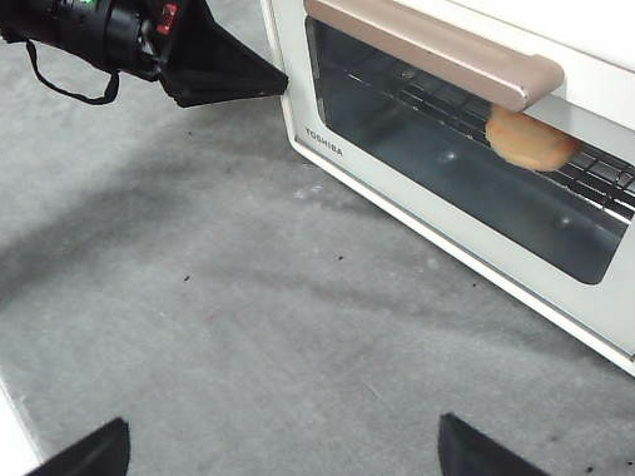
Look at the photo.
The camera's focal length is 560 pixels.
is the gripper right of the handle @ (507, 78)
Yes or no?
No
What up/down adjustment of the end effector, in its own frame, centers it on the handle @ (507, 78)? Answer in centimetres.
The gripper should go 7.2 centimeters up.
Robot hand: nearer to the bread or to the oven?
It's the bread that's closer.
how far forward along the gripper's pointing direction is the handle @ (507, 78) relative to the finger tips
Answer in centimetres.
About 14.4 centimeters, forward only.
